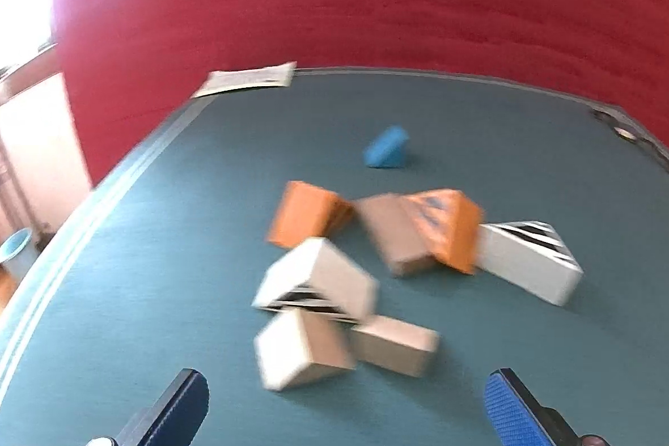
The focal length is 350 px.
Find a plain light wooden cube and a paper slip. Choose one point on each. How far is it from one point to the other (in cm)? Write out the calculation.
Plain light wooden cube: pixel (386, 342), depth ≈ 14.3 cm
Paper slip: pixel (276, 76), depth ≈ 47.0 cm
Difference across the image ≈ 35.3 cm
Depth difference = 47.0 − 14.3 = 32.7 cm
Straight-line distance = √(difference across the image² + depth difference²) = √(35.3² + 32.7²) = 48.1 cm
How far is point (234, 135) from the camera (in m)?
0.336
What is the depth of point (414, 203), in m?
0.206
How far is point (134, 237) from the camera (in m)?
0.226
